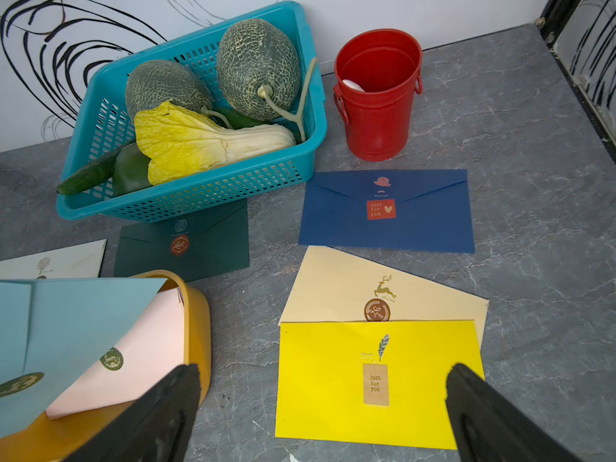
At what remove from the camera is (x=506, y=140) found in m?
0.34

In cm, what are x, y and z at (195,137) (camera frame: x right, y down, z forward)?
(-14.2, -11.2, 33.9)

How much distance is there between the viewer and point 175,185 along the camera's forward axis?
30.4 centimetres

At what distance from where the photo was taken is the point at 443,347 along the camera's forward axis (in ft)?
0.90

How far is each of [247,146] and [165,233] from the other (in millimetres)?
197

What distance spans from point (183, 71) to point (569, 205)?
0.54 meters

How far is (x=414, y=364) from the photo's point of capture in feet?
0.90

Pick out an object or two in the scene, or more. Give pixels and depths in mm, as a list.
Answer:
- yellow envelope (419,352): 278 mm

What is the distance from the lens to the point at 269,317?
0.33m

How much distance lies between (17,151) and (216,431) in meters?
0.71

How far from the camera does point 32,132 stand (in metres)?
0.58

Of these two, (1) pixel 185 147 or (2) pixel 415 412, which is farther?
(1) pixel 185 147

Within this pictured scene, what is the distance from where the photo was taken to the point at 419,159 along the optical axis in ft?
1.18

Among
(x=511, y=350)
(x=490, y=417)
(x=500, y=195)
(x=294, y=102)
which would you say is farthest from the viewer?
(x=294, y=102)

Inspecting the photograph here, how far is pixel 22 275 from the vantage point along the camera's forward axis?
46.0 cm

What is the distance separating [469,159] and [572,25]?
29.7 centimetres

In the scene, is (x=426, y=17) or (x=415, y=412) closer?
(x=415, y=412)

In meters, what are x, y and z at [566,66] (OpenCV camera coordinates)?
(0.434, -0.257, 0.408)
